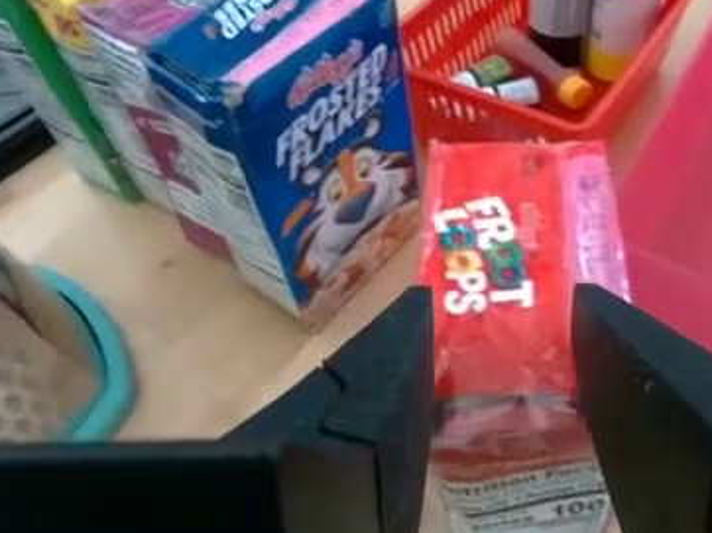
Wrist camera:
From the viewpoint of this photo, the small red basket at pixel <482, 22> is 14.1 inches away.
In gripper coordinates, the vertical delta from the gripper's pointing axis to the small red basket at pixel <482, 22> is 0.9 inches up.
